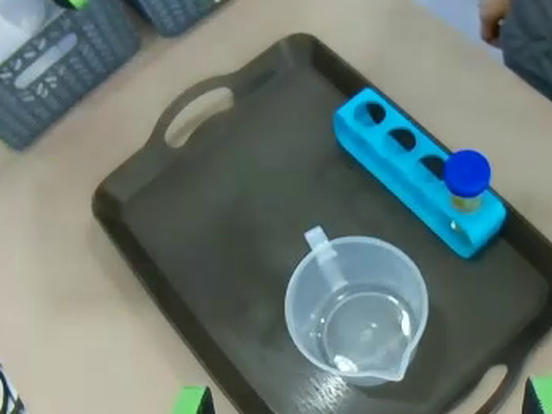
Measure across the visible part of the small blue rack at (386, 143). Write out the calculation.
Actual size ≈ 17.1 cm
Opposite edges: (347, 103), (490, 237)
Size in pixels = √((490 - 347)² + (237 - 103)²) = 196 px
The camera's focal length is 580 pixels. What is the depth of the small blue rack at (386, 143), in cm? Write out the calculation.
Depth = focal length × actual size / size in pixels = 580 × 17.1 / 196 = 50.6 cm
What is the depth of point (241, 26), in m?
0.626
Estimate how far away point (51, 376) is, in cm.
49.4
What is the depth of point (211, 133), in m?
0.570
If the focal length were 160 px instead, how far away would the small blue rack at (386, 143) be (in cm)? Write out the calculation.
Depth = focal length × actual size / size in pixels = 160 × 17.1 / 196 = 14.0 cm
